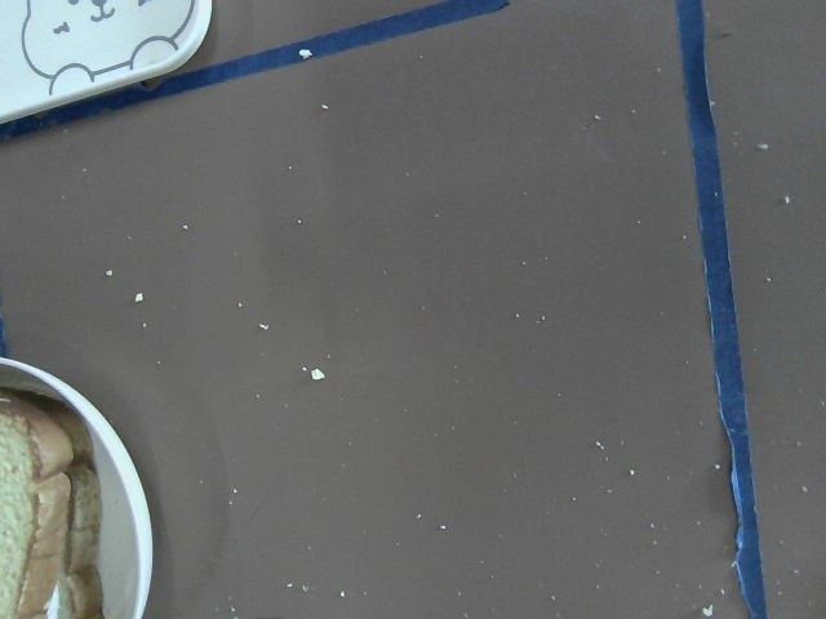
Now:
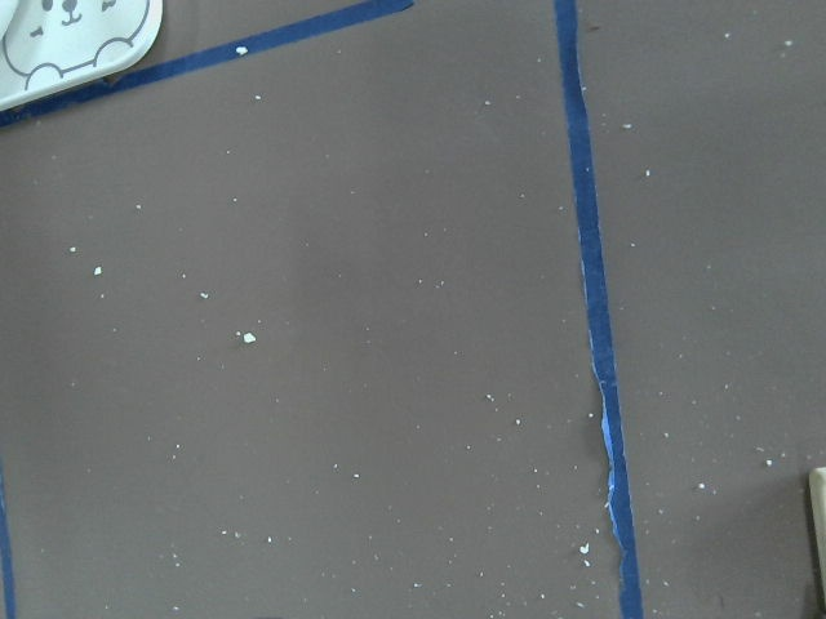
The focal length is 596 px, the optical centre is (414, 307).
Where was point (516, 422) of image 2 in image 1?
[630, 472]
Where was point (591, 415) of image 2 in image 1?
[718, 467]
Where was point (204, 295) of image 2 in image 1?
[264, 327]
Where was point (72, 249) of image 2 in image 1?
[109, 273]
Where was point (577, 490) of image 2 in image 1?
[699, 548]
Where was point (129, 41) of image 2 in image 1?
[172, 41]
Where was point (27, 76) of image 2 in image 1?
[51, 78]
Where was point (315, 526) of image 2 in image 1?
[395, 582]
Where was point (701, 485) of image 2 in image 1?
out of view
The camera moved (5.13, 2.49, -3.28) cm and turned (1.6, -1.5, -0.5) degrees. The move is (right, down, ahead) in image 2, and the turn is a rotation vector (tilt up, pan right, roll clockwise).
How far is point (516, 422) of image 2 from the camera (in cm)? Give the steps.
Same point in image 1: (630, 472)
Lens distortion: small
Without the rotation = (630, 472) rotated by (-1.6, 1.5, 0.5) degrees = (648, 494)
Parallax in x = 648 − 516 = 132 px
Pixels from centre = 648 − 414 = 234 px
Depth = (focal length × move right − pixels from centre × move ahead) / parallax = (596 × 5.13 − 234 × (-3.28)) / 132 = (3057.48 − (-767.52)) / 132 = 3825 / 132 = 29.0 cm
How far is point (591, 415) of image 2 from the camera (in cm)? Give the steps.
Same point in image 1: (718, 467)
Lens distortion: small
Without the rotation = (718, 467) rotated by (-1.6, 1.5, 0.5) degrees = (739, 490)
Parallax in x = 739 − 591 = 148 px
Pixels from centre = 739 − 414 = 325 px
Depth = (focal length × move right − pixels from centre × move ahead) / parallax = (596 × 5.13 − 325 × (-3.28)) / 148 = (3057.48 − (-1066)) / 148 = 4123.48 / 148 = 27.9 cm
